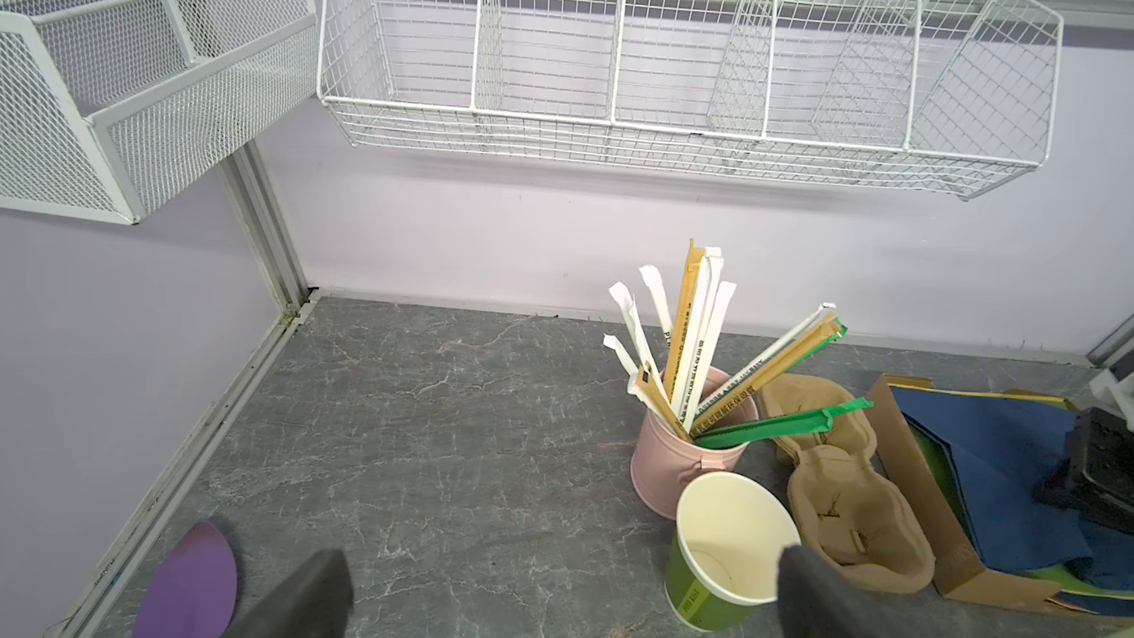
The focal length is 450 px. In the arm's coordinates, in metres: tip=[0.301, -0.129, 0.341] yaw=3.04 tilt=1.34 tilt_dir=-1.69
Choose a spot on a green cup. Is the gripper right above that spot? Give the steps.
Green cup: at (726, 545)
Spot straight below the gripper: below the image
Error right in the image ≈ 0.175 m
Error up in the image ≈ 0.144 m
Image right, in the arm's axes = (cos(yaw), sin(yaw)) = (cos(3.04), sin(3.04)) = (-0.995, 0.101)
Image up, in the arm's axes = (-sin(yaw), cos(yaw)) = (-0.101, -0.995)
Move = error right × image right + error up × image up = 0.175 × (-0.995, 0.101) + 0.144 × (-0.101, -0.995) = (-0.189, -0.126) m
Target = tip + move = (0.301, -0.129) + (-0.189, -0.126) = (0.112, -0.255) m
Length of the move = √((-0.189)² + (-0.126)²) = 0.227 m
Lined up (within 0.02 m)? 0.227 ≥ 0.02, so no
